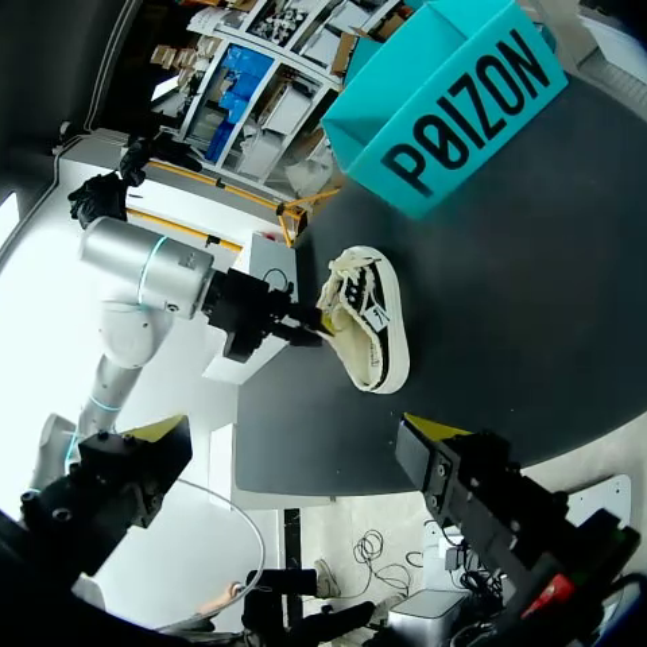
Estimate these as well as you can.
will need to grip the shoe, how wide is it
approx. 112mm
